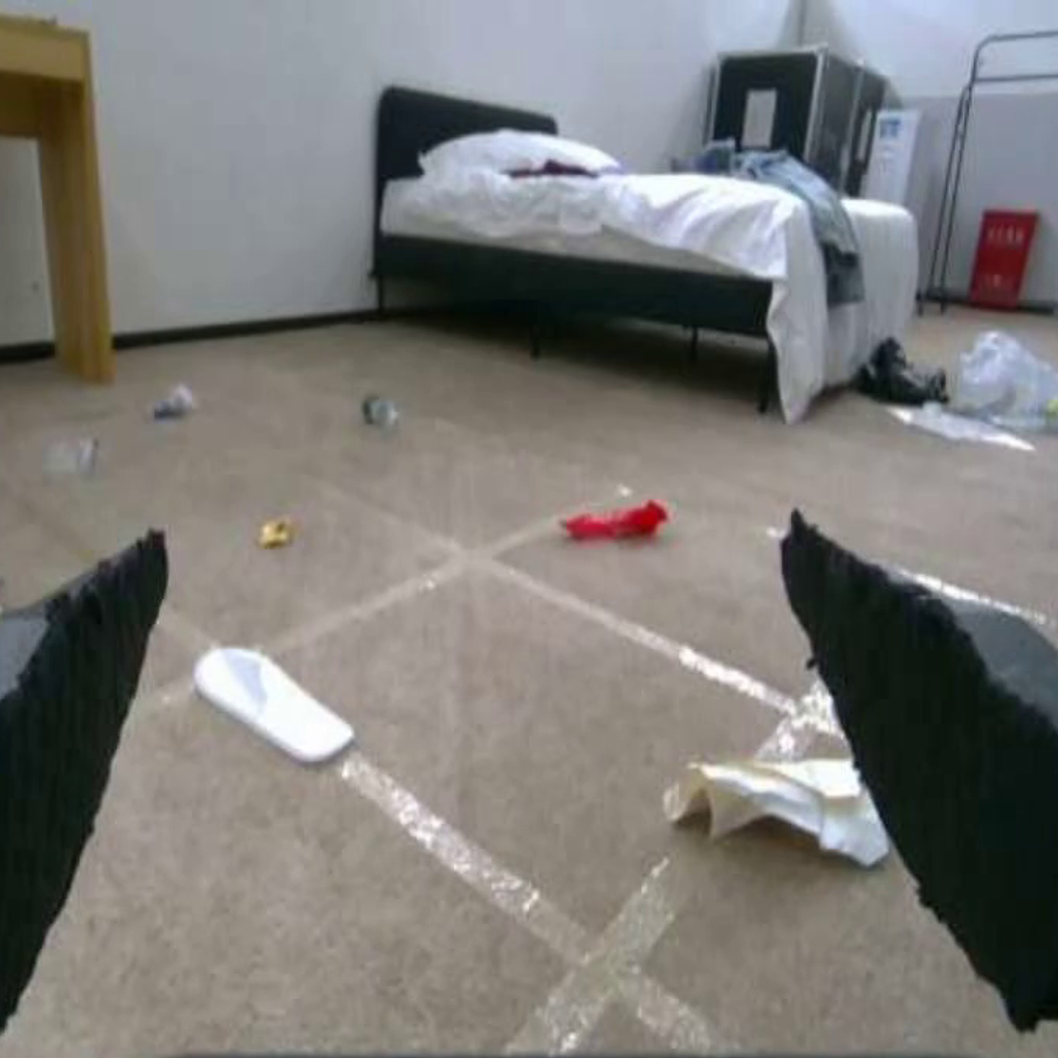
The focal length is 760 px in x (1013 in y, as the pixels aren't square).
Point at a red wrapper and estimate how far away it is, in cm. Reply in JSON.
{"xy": [643, 520], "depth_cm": 158.8}
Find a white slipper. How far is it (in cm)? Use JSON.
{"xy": [237, 681], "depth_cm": 105.0}
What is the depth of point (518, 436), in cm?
220.4
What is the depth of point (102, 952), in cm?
68.9
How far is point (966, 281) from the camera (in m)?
6.043
